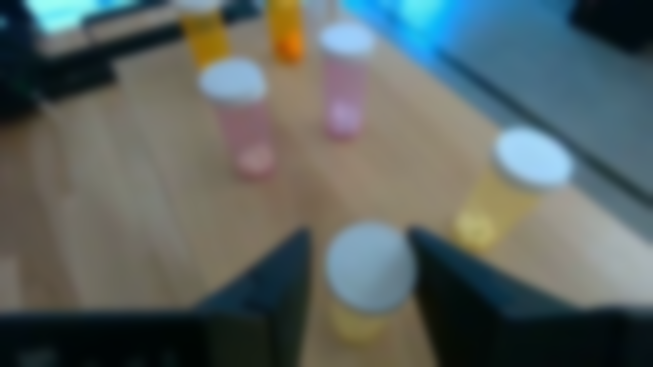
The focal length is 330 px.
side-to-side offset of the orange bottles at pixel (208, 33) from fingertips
8.6 cm to the left

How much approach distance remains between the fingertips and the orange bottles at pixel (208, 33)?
12.2 cm

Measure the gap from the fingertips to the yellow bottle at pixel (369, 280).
2.3 cm

